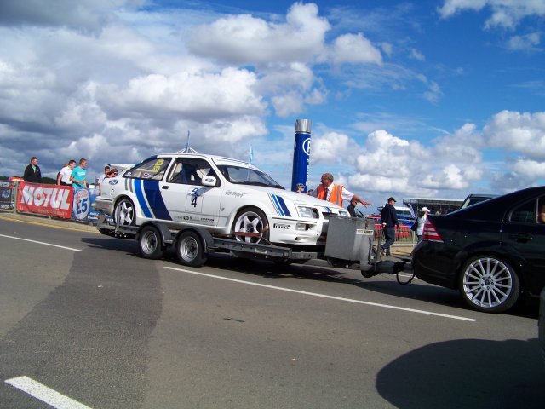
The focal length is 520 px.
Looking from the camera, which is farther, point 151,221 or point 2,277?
point 151,221

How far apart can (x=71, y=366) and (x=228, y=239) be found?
523 centimetres

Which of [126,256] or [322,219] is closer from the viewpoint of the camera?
[322,219]

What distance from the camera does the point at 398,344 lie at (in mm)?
5258

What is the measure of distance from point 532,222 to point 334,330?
3.11 meters

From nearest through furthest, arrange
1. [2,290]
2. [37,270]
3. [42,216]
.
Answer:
[2,290] < [37,270] < [42,216]

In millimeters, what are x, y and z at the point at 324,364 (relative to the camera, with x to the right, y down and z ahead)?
(460, 1404, 4609)

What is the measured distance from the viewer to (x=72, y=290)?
7.21 metres

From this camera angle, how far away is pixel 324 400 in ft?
12.6

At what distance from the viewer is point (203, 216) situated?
9672 millimetres

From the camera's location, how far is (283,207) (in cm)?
871

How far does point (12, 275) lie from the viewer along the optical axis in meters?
8.14

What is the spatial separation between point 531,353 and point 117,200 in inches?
330

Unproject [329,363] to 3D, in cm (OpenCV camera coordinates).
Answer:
(51, 140, 464)

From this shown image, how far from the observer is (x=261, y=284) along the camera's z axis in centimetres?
848

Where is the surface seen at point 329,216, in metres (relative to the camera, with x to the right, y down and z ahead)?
(0.96, 0.19, 8.73)

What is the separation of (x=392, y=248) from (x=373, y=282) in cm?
850

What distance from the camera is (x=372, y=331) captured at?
18.7 ft

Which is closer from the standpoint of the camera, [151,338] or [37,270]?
[151,338]

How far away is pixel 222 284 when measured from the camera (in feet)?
27.0

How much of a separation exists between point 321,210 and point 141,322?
4058 mm

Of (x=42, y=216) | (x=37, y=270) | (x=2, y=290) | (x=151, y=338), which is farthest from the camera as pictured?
(x=42, y=216)

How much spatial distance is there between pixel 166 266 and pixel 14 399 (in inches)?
239
